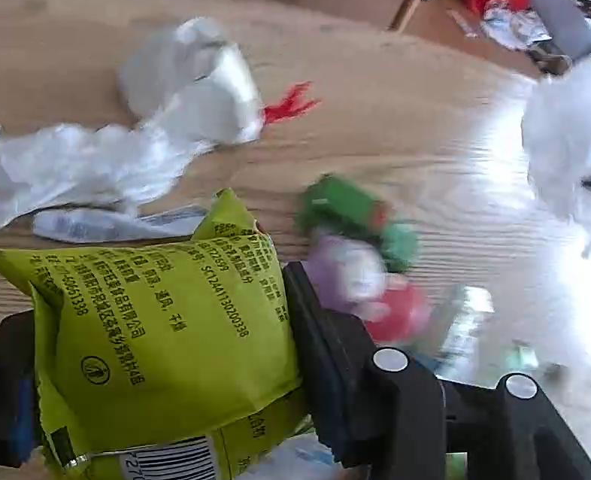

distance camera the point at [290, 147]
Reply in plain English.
29.7 centimetres or so.
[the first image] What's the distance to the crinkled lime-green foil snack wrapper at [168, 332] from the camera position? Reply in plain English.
Somewhere near 8.7 centimetres.
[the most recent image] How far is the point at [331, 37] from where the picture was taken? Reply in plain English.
About 39.2 centimetres.
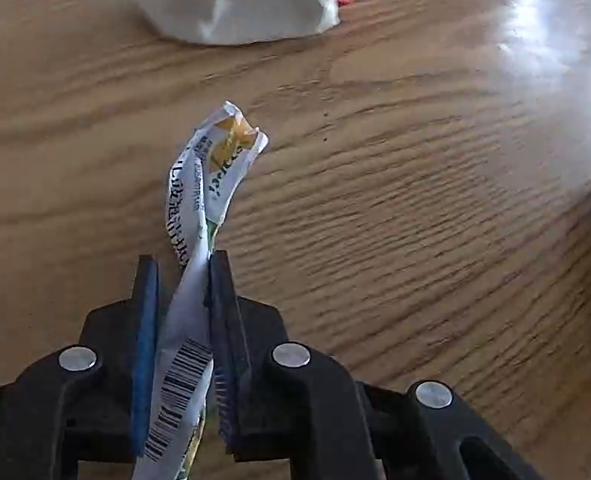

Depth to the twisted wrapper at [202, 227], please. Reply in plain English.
Estimated at 11.9 centimetres.
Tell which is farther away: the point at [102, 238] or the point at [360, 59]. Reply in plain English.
Farther: the point at [360, 59]
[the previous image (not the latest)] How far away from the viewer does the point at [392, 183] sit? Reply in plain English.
32.3 centimetres.
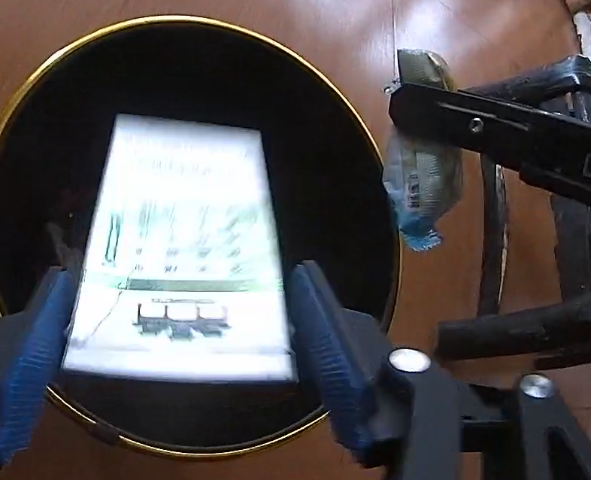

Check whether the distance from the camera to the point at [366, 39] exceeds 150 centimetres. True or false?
false
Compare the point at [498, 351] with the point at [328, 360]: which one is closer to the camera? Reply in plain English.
The point at [328, 360].
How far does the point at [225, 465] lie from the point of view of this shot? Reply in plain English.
It's roughly 47.0 centimetres from the lens.
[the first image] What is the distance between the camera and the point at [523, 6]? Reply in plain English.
Its depth is about 194.6 centimetres.
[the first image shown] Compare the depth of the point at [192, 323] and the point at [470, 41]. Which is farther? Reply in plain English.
I think the point at [470, 41].
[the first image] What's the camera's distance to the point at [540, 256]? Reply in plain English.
Somewhere near 36.8 centimetres.
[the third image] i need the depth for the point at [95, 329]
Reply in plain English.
Maybe 10.1 centimetres.
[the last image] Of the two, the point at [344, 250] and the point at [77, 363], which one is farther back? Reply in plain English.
The point at [344, 250] lies farther out.
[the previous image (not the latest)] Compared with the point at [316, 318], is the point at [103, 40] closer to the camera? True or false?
false
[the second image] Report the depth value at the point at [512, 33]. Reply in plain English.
Somewhere near 23.3 centimetres.
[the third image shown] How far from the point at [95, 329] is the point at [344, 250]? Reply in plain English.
Best guess: 24.6 centimetres.
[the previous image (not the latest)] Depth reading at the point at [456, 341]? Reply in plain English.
Roughly 13.8 centimetres.
